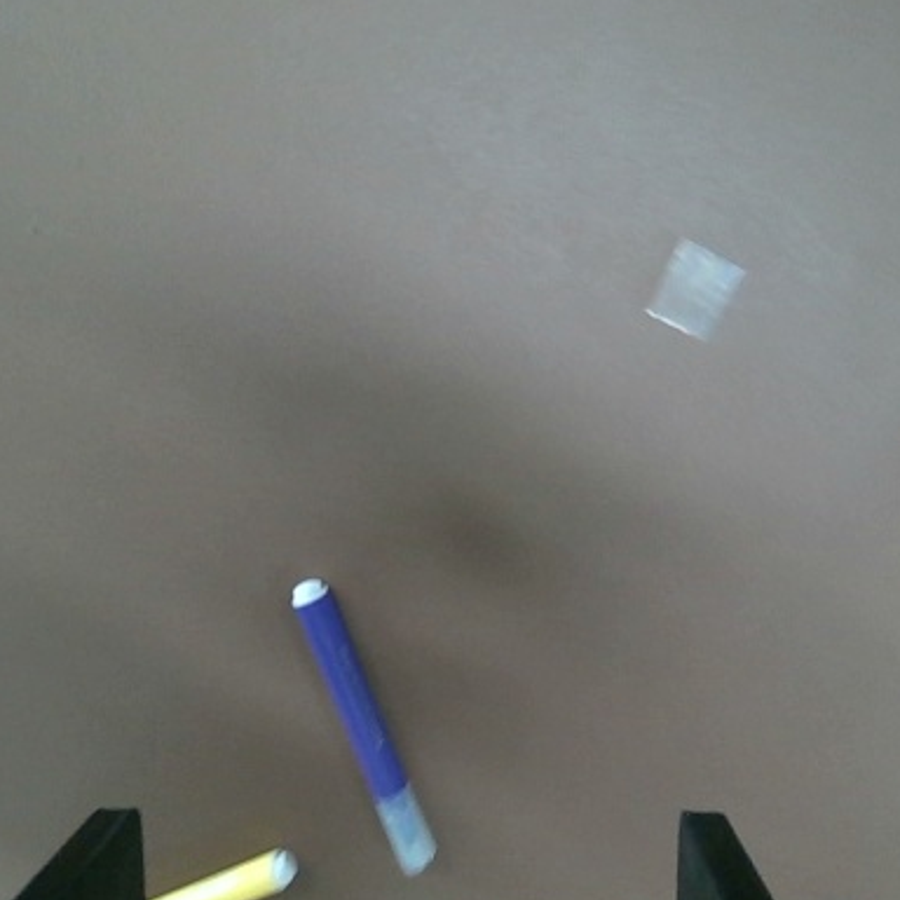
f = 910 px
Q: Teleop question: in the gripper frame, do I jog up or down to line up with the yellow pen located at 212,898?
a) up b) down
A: b
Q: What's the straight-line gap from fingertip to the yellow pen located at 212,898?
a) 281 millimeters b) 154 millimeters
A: a
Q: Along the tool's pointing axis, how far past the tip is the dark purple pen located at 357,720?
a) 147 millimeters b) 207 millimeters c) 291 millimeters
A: b
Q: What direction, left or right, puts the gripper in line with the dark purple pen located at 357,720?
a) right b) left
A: b
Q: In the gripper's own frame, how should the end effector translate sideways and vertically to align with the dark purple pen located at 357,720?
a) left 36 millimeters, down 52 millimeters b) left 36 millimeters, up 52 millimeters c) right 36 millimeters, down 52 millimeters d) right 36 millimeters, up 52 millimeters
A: a
